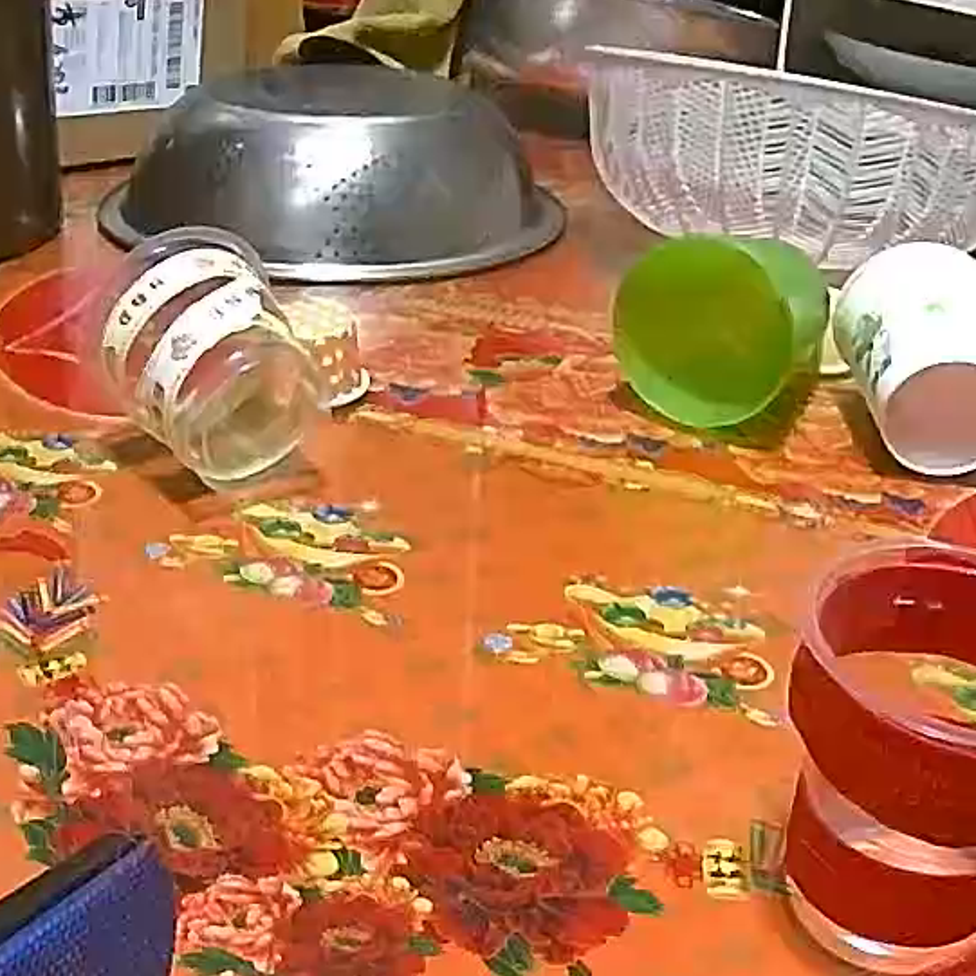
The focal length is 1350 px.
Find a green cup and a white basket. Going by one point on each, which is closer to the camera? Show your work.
Green cup: at (718, 325), depth: about 49.8 cm
White basket: at (796, 150), depth: about 57.9 cm
Depths: 49.8 < 57.9
Closer: green cup
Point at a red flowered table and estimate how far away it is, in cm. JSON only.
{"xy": [424, 702], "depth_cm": 35.5}
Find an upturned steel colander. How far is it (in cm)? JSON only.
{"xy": [338, 170], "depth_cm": 62.5}
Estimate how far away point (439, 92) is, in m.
0.69
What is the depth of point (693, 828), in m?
0.33
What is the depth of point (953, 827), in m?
0.26
